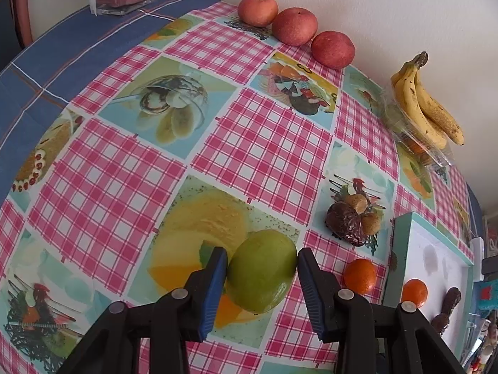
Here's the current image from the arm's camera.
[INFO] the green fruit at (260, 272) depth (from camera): 10.9cm
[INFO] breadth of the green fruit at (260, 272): 3.6cm
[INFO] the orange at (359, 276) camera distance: 17.5cm
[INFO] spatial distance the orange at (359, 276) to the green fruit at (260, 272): 11.8cm
